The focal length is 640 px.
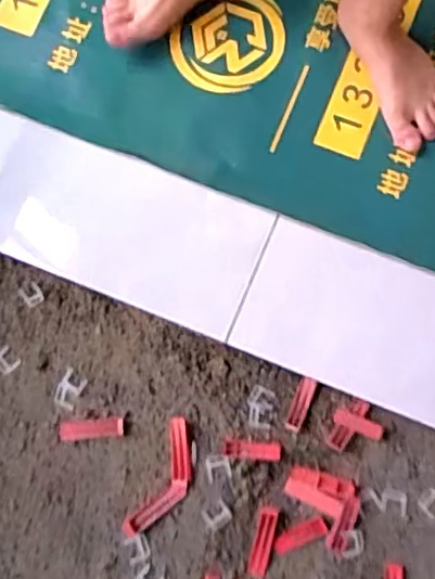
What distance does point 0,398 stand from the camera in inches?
35.92

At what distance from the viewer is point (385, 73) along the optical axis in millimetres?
813

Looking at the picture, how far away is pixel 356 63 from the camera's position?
876mm

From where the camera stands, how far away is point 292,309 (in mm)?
831

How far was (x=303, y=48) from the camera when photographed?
88.8 cm

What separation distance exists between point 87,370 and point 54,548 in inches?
9.13

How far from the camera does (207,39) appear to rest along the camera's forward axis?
0.904 metres

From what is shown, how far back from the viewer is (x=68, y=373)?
906 millimetres

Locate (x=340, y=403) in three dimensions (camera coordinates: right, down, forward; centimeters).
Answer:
(16.5, 15.1, 85.1)

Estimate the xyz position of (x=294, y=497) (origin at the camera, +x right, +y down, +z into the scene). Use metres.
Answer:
(0.106, 0.277, 0.866)

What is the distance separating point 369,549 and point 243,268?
15.87 inches

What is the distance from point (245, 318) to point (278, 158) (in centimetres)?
22.3

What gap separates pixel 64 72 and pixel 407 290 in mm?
560

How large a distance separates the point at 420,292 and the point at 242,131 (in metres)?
0.327

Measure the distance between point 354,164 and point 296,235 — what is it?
12.9 cm

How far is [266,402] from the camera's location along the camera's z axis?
2.856 ft

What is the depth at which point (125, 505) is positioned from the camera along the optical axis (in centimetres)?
87.5

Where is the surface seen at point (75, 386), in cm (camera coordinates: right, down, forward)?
(-18.9, 13.0, 90.4)
